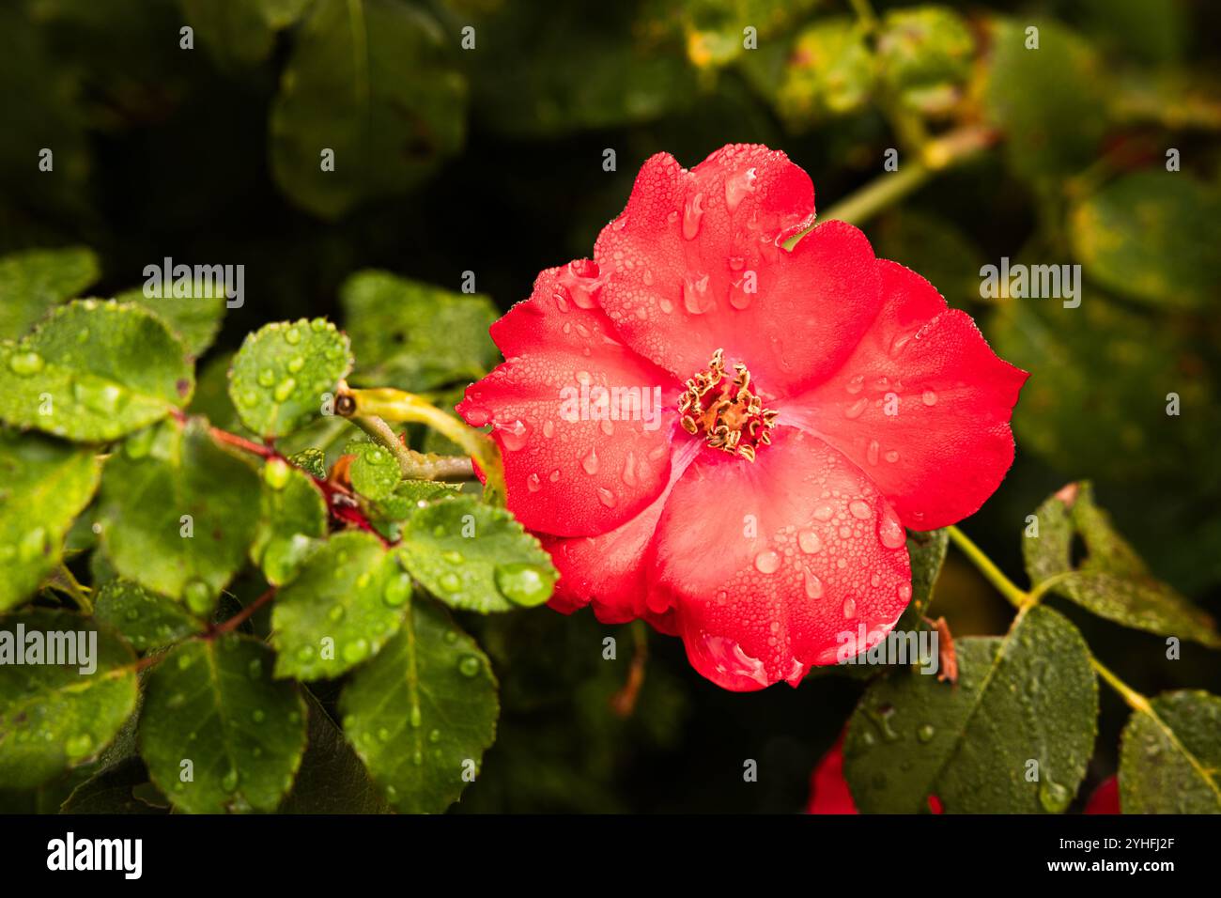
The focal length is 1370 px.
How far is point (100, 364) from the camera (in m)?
0.152
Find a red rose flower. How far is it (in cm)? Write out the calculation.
Pixel: (741, 419)
Endpoints: (561, 268), (907, 561)
Span in the image = √((907 − 561)² + (561 − 268)²) = 453 px
Real span ≈ 5.5 cm
Distance = focal length × real span / span in the image = 1370 × 5.5 / 453 = 16.6 cm
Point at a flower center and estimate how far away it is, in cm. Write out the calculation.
Pixel: (725, 410)
Endpoints: (696, 373), (757, 449)
Span in the image = √((757 − 696)² + (449 − 373)²) = 97 px
Real span ≈ 1.3 cm
Distance = focal length × real span / span in the image = 1370 × 1.3 / 97 = 18.4 cm
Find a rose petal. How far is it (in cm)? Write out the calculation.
Pixel: (736, 270)
Endpoints: (607, 226), (871, 319)
Span in the image = √((871 − 607)² + (319 − 226)²) = 280 px
Real span ≈ 3.4 cm
Distance = focal length × real span / span in the image = 1370 × 3.4 / 280 = 16.6 cm
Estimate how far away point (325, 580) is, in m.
0.148
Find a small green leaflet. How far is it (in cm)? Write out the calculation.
Pixel: (981, 727)
Endpoints: (849, 781), (1095, 681)
Span in the image = √((1095 − 849)² + (781 − 681)²) = 266 px
Real span ≈ 3.7 cm
Distance = focal length × real span / span in the image = 1370 × 3.7 / 266 = 19.1 cm
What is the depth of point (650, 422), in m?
0.170
